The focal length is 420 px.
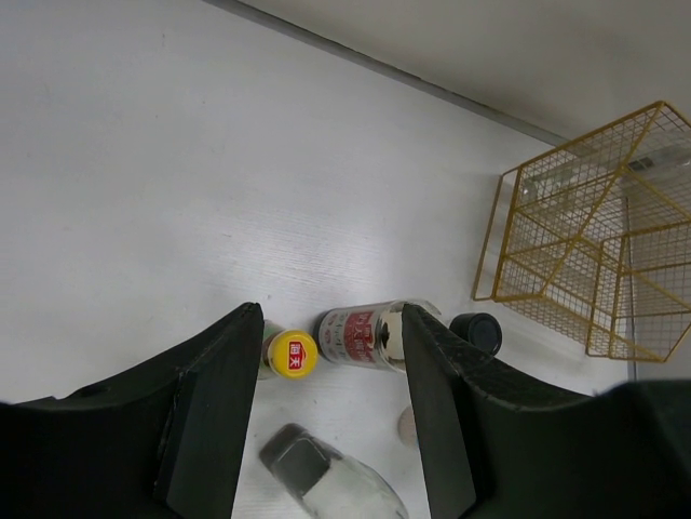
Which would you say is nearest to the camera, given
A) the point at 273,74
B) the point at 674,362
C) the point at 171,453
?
the point at 171,453

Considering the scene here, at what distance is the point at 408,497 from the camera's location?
0.513 metres

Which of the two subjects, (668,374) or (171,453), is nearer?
(171,453)

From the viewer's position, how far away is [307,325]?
0.489 meters

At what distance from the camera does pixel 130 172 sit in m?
0.430

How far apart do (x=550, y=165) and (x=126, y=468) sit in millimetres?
665

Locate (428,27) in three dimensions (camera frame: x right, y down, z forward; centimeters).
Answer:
(10.1, -30.2, 53.2)

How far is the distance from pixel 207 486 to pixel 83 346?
37.2 cm

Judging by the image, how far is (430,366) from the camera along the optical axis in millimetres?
97

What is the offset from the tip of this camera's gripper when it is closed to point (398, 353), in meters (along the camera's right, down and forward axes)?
(0.046, 0.054, 0.190)

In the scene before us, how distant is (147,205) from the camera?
43.4 centimetres

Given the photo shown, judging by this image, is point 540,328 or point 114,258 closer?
point 114,258

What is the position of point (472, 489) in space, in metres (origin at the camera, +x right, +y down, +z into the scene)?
(0.020, 0.037, 0.069)

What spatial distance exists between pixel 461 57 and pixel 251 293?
427 millimetres

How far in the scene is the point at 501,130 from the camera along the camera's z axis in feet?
2.222

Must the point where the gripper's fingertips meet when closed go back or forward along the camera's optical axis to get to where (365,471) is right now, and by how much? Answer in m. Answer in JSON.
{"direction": "forward", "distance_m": 0.183}

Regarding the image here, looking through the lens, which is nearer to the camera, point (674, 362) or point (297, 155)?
point (297, 155)

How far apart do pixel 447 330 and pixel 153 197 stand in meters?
0.406

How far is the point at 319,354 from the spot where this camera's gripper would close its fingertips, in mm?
354

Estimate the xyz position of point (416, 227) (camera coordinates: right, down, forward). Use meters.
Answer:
(0.092, -0.052, 0.575)

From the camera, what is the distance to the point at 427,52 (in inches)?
22.59

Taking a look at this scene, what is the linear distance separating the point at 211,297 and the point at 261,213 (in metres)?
0.111

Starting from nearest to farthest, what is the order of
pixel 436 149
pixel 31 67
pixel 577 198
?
pixel 31 67 < pixel 577 198 < pixel 436 149

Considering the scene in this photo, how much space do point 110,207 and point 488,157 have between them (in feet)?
1.721

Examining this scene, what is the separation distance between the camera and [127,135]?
43.4cm

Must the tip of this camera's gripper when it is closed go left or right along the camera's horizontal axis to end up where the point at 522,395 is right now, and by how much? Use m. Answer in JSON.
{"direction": "right", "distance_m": 0.034}

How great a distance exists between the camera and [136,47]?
1.479 ft
